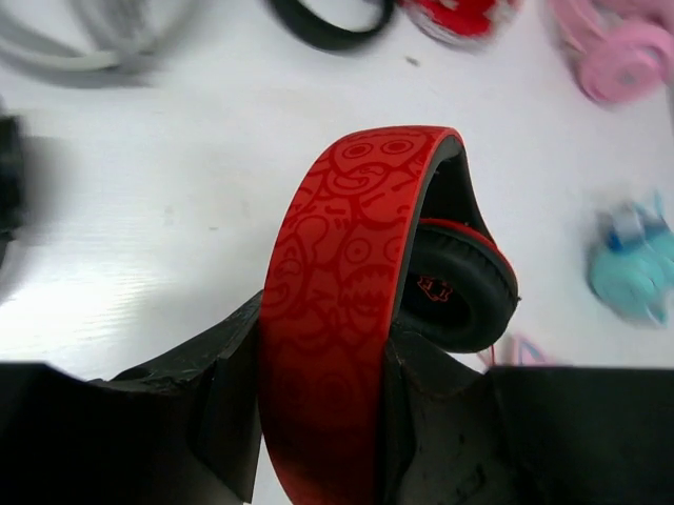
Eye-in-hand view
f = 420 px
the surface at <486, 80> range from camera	51 centimetres
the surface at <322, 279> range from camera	10 centimetres
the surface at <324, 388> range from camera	10 centimetres
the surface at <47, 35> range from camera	31 centimetres
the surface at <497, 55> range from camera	53 centimetres
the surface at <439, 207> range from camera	21 centimetres
